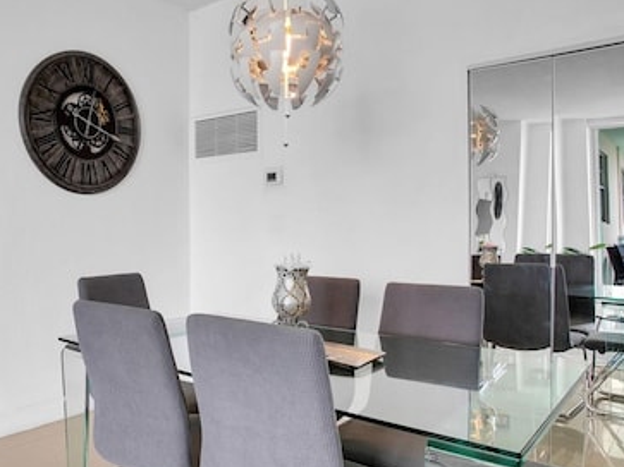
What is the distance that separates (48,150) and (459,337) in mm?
2523

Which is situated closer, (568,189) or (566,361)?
(566,361)

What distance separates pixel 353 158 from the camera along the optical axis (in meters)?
3.38

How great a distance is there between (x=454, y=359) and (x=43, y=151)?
255cm

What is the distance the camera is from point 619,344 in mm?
2818

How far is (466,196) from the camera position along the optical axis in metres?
3.04

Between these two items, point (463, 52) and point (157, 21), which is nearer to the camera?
point (463, 52)

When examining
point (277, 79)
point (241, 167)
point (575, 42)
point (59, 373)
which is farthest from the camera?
point (241, 167)

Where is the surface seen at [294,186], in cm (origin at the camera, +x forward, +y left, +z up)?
(361, 13, 31)

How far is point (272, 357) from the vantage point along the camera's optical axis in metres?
1.27

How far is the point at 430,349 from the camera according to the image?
7.62ft

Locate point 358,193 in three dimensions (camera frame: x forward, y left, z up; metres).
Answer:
(3.36, -0.26, 0.24)

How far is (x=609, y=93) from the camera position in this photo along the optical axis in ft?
8.97

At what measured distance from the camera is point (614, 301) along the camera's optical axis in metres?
2.80

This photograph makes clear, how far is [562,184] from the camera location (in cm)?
288

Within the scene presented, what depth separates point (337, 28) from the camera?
2.04 m

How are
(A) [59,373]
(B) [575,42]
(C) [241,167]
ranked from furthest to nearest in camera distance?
(C) [241,167] > (A) [59,373] > (B) [575,42]

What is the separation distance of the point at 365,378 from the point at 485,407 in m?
0.40

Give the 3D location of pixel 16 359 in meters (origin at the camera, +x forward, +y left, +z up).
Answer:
(3.05, 1.74, -0.75)

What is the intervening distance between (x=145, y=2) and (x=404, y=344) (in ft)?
9.81

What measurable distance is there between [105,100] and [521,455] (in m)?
3.20

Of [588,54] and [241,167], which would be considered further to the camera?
[241,167]

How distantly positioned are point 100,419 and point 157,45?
2.93 metres
